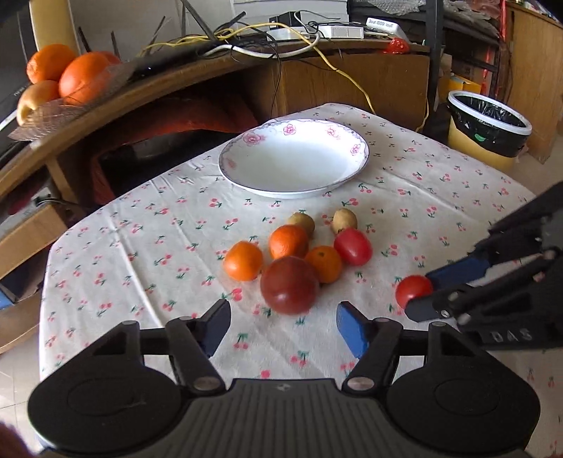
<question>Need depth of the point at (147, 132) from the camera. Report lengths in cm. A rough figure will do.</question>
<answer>The camera is 37cm from the point at (147, 132).</answer>
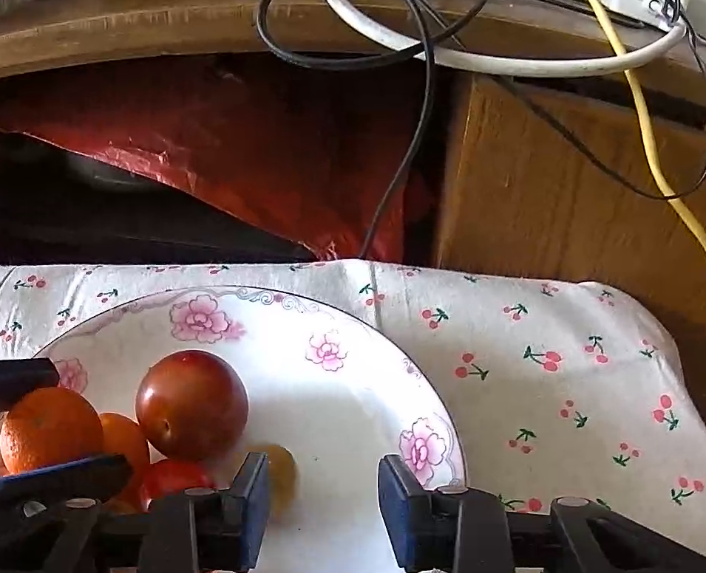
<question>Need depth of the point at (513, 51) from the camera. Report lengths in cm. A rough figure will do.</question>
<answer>The camera is 21cm from the point at (513, 51).</answer>
